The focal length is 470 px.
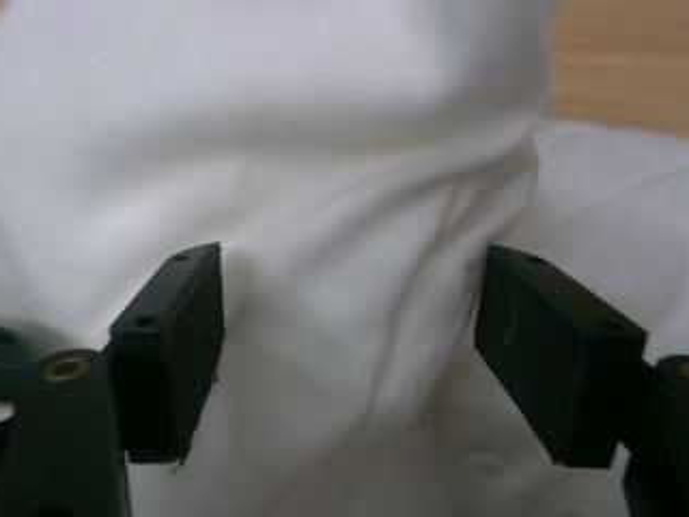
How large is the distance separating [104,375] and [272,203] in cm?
6.0

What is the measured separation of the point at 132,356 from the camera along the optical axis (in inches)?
2.66

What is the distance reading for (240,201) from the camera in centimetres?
11.5

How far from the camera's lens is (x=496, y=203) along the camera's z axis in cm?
11.2

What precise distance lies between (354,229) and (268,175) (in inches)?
1.11

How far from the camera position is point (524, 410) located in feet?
0.281

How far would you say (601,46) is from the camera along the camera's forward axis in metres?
0.193

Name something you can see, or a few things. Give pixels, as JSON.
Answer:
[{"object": "cloth", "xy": [280, 138]}]

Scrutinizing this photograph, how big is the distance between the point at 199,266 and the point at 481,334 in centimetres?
6.2

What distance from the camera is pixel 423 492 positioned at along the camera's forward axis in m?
0.132

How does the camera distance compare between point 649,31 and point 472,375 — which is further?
point 649,31

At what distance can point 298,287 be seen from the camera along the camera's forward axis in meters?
0.103

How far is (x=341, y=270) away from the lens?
9.9cm

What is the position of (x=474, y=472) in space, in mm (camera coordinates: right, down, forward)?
(37, 62, 137)

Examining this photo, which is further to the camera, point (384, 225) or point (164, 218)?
point (164, 218)

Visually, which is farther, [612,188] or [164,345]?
[612,188]

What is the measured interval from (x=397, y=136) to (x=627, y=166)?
10.9 centimetres

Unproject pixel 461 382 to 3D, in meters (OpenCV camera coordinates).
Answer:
(0.032, 0.034, 0.131)
